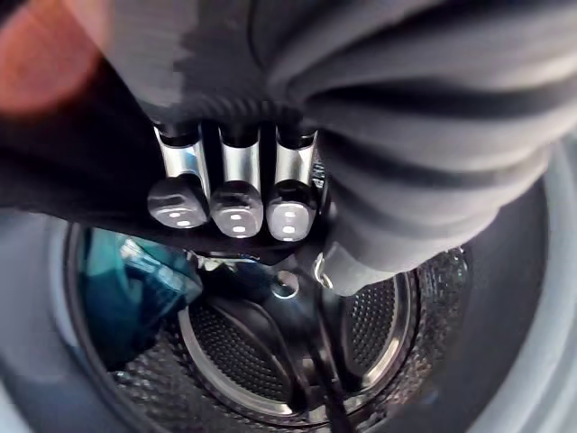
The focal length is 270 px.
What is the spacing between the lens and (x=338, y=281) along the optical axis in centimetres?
9.9

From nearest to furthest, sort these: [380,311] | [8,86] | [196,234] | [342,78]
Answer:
[342,78]
[8,86]
[196,234]
[380,311]

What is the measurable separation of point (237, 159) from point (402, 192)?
59 millimetres

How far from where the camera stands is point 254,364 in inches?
23.11

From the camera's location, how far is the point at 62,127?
93 mm

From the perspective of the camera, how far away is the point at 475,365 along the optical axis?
0.16 metres

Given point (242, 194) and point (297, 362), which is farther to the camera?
point (297, 362)

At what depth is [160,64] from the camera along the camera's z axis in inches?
2.82

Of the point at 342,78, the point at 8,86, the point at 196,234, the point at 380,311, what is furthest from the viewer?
the point at 380,311

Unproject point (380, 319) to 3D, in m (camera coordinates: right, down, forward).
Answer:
(0.163, 0.185, 0.534)

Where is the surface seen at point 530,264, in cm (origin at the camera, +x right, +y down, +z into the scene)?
(12.3, 2.1, 14.4)

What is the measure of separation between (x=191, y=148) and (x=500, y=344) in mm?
180

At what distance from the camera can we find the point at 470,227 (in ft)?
0.23

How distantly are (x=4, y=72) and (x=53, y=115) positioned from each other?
18mm

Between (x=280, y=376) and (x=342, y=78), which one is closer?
(x=342, y=78)

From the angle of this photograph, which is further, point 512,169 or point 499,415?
point 499,415

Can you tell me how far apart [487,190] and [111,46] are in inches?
3.78

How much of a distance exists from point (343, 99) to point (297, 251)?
62 millimetres

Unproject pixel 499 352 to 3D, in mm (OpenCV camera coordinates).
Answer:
(108, 68, 146)

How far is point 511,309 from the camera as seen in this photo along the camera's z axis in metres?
0.15

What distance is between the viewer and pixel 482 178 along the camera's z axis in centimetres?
6.4

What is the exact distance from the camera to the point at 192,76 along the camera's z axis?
0.07 metres

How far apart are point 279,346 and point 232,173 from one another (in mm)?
544
